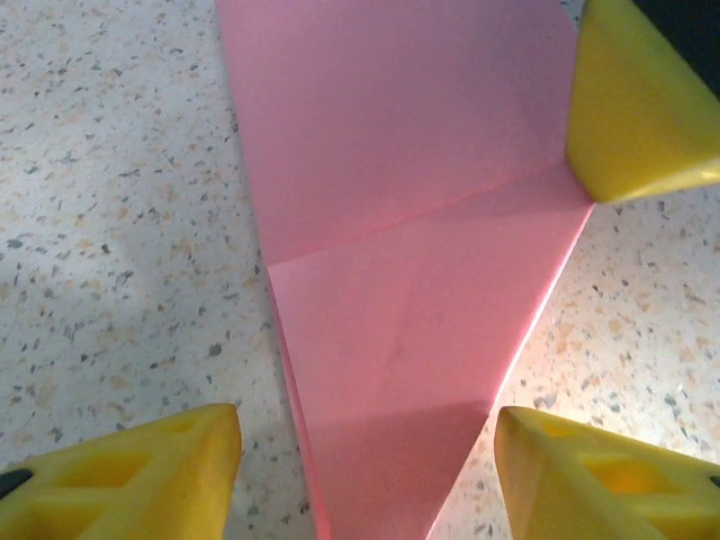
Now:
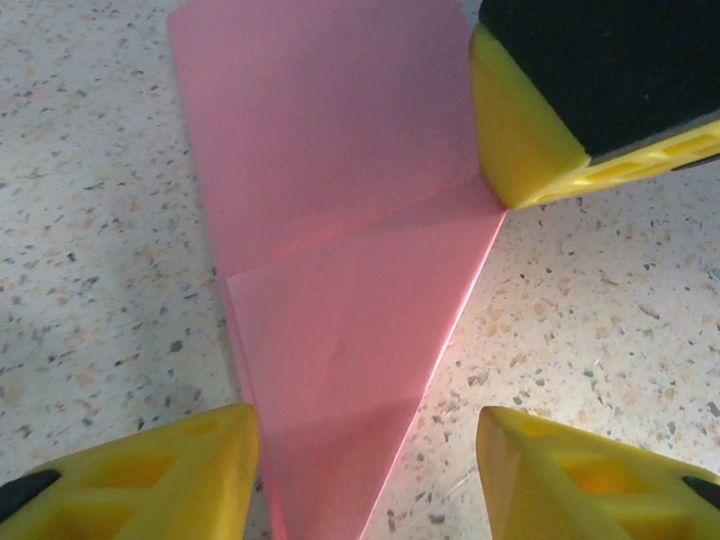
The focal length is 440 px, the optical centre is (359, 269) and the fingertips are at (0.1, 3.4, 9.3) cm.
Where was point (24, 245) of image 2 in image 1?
[56, 235]
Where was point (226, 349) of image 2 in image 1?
[269, 355]
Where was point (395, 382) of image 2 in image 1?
[461, 392]
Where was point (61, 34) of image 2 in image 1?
[96, 8]
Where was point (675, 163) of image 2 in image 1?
out of view
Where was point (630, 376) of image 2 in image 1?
[717, 406]
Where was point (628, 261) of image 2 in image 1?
[716, 276]
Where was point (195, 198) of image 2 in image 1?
[236, 189]
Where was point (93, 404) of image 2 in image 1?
[128, 409]
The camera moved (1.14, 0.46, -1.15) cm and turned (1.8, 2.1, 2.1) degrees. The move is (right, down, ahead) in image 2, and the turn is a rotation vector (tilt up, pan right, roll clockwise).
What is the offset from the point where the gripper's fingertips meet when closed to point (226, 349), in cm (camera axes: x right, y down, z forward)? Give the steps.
Match in image 1: (269, 355)
Lens distortion: small
Without the rotation = (269, 355) rotated by (-1.8, -2.1, -2.1) degrees = (255, 374)
Disparity in x = 255 − 226 = 29 px
Pixels from centre = 255 − 359 = -104 px
Depth = (focal length × move right − pixels from centre × move ahead) / disparity = (440 × 1.14 − (-104) × (-1.15)) / 29 = (501.6 − 119.6) / 29 = 382 / 29 = 13.2 cm
Right of the camera = (x − centre x) × depth / focal length = (226 − 359) × 13.2 / 440 = -4.0 cm
Down from the camera = (y − centre y) × depth / focal length = (349 − 269) × 13.2 / 440 = 2.4 cm
Offset = (right, down, depth) − fingertips = (-4.0, 2.4, 13.2) − (0.1, 3.4, 9.3) = (-4.1, -1.0, 3.9) cm
Would closing now pinch that exact spot? no
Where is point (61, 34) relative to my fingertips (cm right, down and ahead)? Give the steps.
Match in image 1: (96, 8)
Lens distortion: small
Without the rotation = (96, 8) rotated by (-1.8, -2.1, -2.1) degrees = (69, 31)
Disparity in x = 69 − 61 = 8 px, too small to triangulate
Depth by eye ≈ 17.7 cm
Right of the camera ≈ -12.2 cm
Down from the camera ≈ -9.6 cm
Offset = (right, down, depth) − fingertips = (-12.2, -9.6, 17.7) − (0.1, 3.4, 9.3) = (-12.3, -13.0, 8.4) cm
Would closing now pinch that exact spot? no
